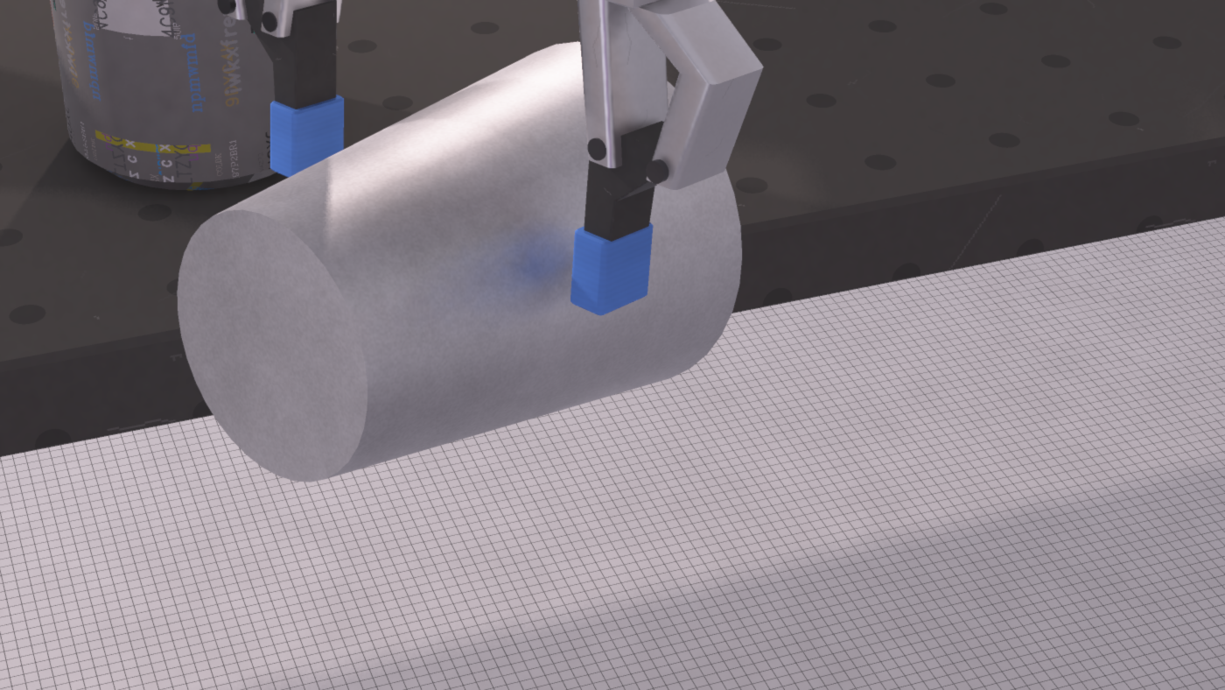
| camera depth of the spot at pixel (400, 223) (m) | 0.447 |
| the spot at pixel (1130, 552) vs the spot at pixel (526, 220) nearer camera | spot at pixel (526, 220) |
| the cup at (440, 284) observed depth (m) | 0.447 |
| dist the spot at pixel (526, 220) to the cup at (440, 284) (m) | 0.027 |
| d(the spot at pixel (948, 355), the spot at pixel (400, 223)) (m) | 1.797 |
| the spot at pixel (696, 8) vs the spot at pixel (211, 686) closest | spot at pixel (696, 8) |
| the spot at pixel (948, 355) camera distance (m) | 2.205 |
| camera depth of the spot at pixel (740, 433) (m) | 2.092 |
